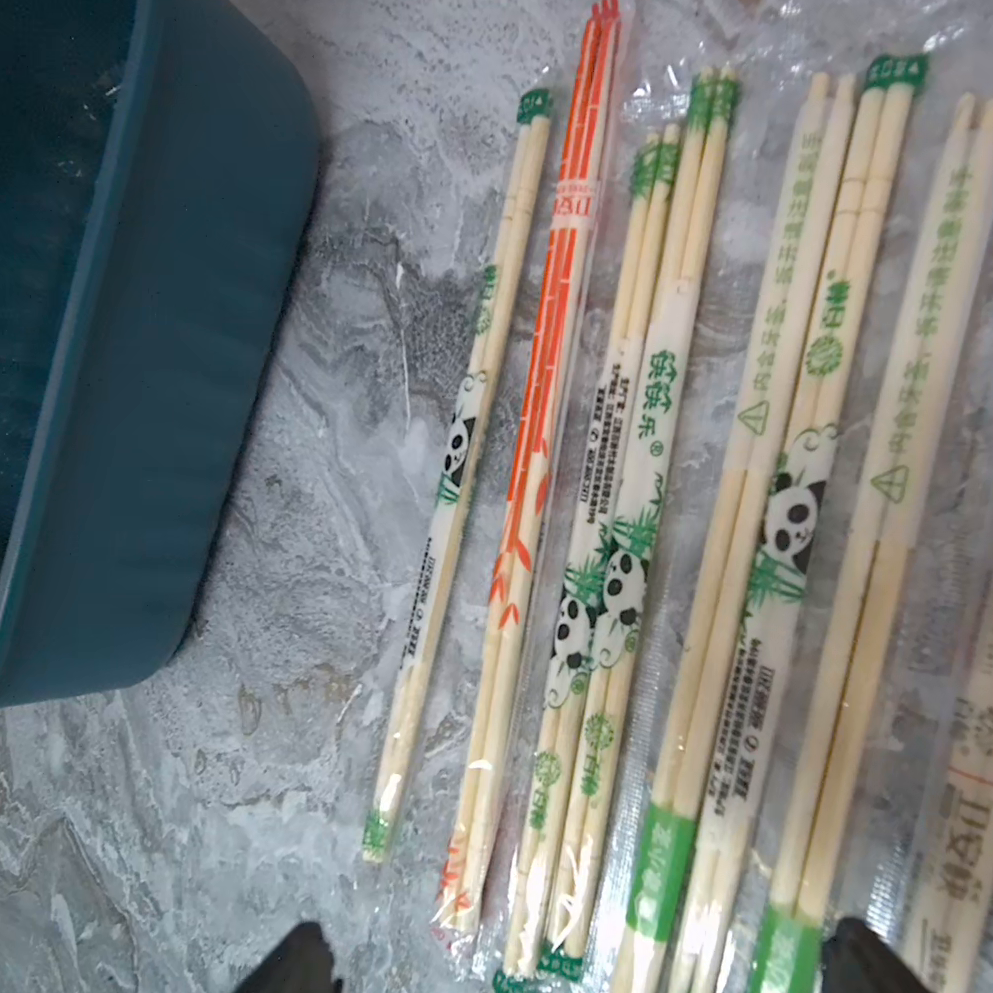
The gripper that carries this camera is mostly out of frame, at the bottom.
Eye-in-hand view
1. To line the tool tip up with the shallow dark teal plastic tray at pixel (105, 189), do you move up or down in the image?
Up.
2. Relative to my gripper, is the shallow dark teal plastic tray at pixel (105, 189) on the left or the right?
Left.
